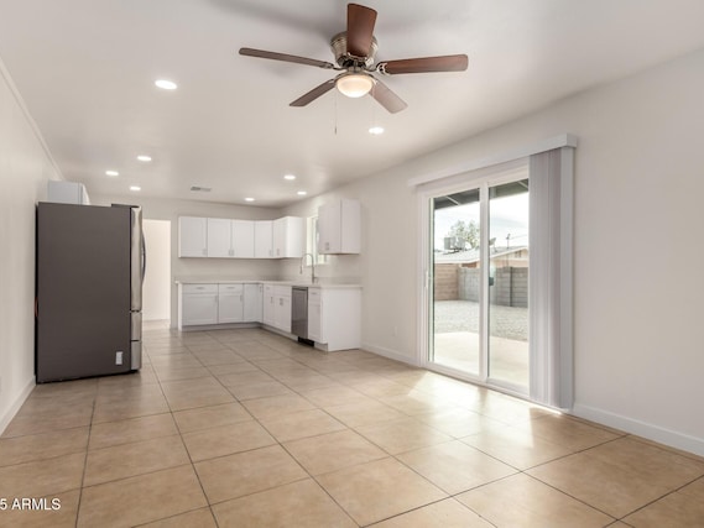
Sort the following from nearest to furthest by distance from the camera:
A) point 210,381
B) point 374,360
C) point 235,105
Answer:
point 235,105 < point 210,381 < point 374,360

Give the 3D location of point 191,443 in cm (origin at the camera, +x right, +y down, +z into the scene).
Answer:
(-106, 119, 285)

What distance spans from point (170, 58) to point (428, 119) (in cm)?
218

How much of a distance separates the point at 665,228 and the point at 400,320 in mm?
3201

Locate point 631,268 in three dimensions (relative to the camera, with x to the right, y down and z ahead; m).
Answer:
(2.01, 0.04, 2.96)

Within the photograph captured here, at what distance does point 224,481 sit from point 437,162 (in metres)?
3.86

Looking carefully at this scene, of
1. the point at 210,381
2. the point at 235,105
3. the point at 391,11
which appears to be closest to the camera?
the point at 391,11

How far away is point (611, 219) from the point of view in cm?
308

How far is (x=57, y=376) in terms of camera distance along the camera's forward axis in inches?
174

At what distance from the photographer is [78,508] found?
2074 mm

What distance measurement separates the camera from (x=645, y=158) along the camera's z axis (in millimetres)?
2886

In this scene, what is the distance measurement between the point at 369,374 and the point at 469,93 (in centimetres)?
304

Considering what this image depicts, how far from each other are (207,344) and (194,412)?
336cm

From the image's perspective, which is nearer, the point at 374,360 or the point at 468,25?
the point at 468,25

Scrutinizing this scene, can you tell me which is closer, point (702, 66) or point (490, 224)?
point (702, 66)

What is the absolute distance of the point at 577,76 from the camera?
9.82 ft

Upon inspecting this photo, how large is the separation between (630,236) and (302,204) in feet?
20.9

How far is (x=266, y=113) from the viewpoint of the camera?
12.6 ft

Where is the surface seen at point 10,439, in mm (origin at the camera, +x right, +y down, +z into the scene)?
(-2282, 1176, 2929)

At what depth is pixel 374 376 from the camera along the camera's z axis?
15.1 ft

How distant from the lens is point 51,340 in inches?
173

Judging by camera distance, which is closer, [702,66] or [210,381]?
[702,66]

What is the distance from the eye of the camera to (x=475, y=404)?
3604 mm
